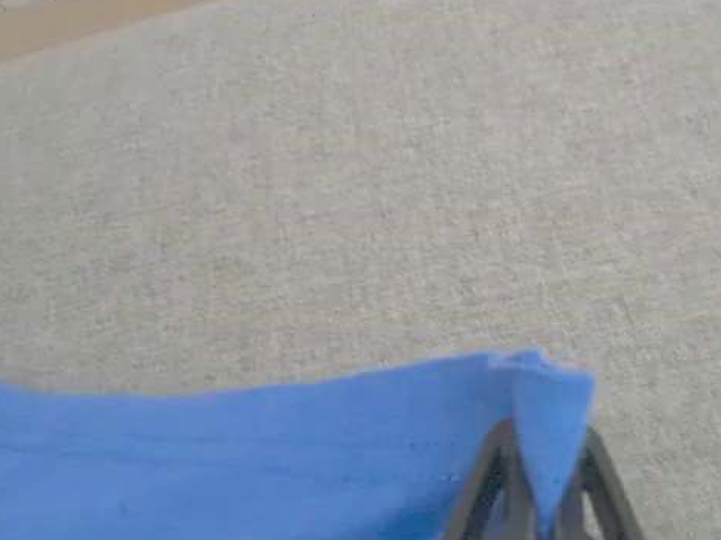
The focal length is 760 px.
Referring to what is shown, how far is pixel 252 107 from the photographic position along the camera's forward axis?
26.4 centimetres

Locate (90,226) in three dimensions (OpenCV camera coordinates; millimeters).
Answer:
(-80, -12, 253)

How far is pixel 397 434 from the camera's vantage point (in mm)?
170

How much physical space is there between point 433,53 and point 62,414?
15.2cm

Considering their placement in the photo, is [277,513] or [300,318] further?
[300,318]

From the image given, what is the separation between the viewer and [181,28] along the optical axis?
1.023ft

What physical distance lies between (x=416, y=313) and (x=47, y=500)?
99mm

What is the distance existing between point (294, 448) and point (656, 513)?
85 millimetres

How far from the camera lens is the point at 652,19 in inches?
9.28

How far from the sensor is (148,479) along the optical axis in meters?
0.189

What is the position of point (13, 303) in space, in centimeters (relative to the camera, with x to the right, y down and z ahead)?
(-9.9, 1.1, 24.4)

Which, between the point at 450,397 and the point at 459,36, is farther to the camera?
the point at 459,36

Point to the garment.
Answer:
(534,380)

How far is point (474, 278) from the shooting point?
20.0 centimetres

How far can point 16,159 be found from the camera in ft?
0.931

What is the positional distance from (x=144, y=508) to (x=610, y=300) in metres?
0.122

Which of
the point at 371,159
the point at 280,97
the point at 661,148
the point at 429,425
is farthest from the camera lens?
the point at 280,97

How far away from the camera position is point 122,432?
20.2cm
